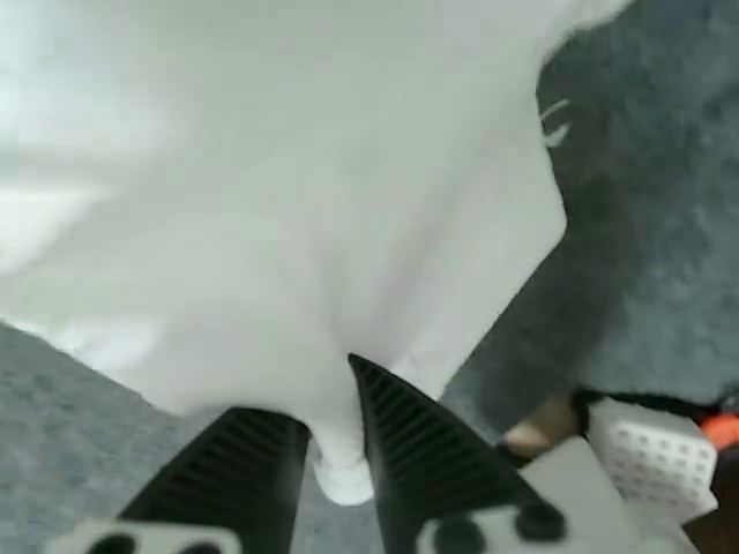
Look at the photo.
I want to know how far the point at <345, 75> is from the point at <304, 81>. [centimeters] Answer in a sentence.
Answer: It's about 1.3 cm.
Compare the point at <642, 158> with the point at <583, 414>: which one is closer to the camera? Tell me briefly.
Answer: The point at <642, 158>, by the look of it.
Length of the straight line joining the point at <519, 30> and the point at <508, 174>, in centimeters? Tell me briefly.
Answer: Roughly 4.3 cm.
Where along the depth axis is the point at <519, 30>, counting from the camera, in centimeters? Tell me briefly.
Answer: 15.7 cm, roughly.
